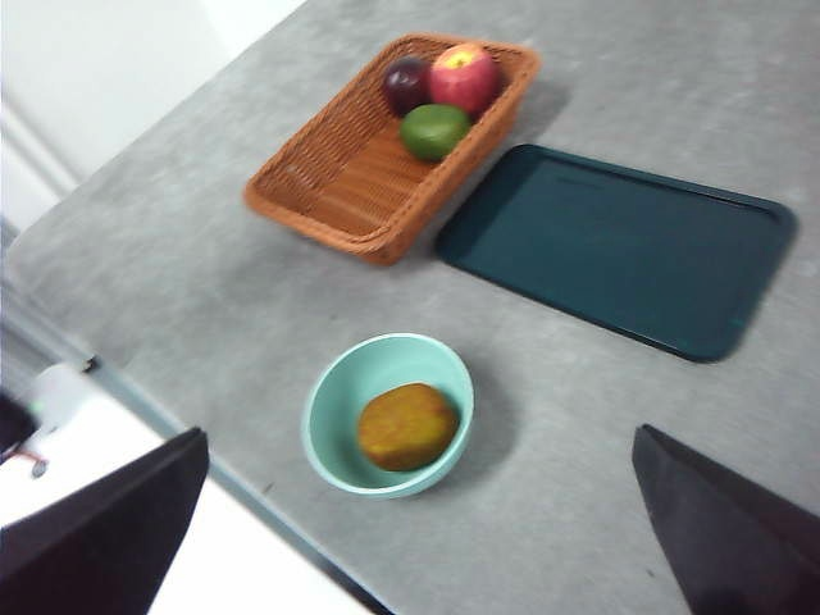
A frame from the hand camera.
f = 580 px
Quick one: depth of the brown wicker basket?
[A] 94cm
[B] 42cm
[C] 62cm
[C]
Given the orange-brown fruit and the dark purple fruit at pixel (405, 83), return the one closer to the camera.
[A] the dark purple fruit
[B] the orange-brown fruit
[B]
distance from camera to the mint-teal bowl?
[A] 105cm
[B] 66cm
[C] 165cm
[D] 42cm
[D]
